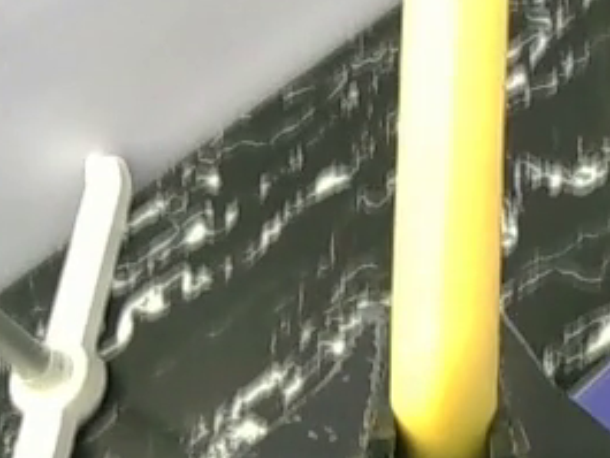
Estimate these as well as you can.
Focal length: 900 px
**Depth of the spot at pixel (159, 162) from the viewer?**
about 76.2 cm

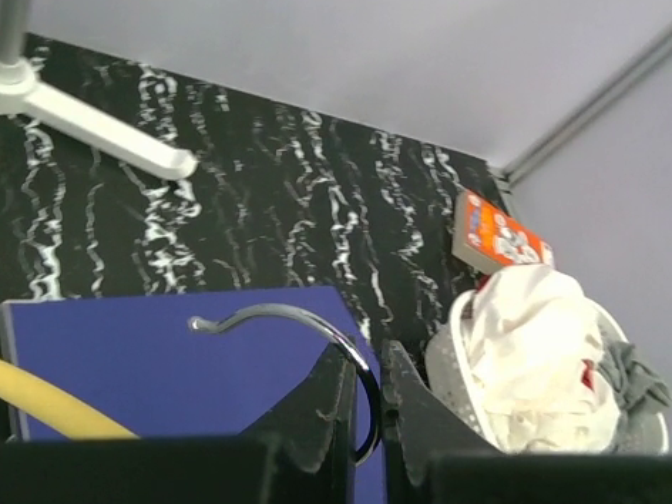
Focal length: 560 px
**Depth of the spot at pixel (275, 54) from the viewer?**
about 71.7 cm

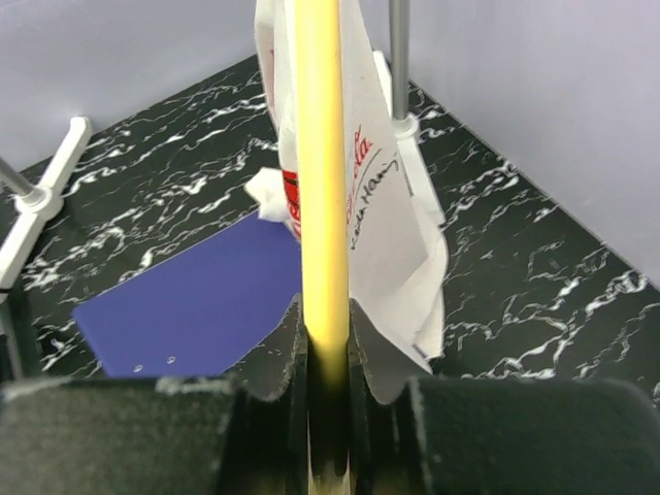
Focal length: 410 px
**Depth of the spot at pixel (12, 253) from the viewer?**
about 59.5 cm

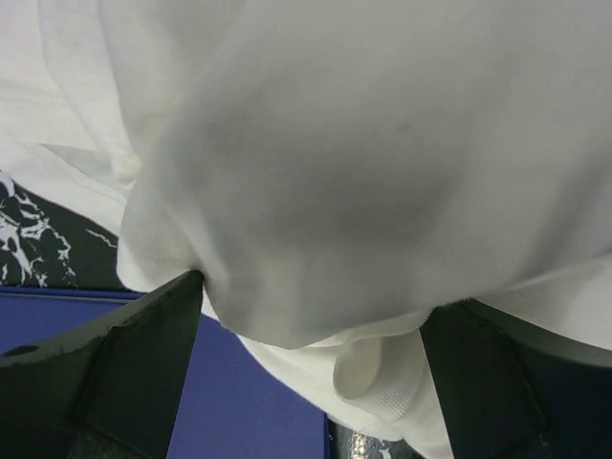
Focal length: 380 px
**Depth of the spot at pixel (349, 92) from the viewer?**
about 10.9 cm

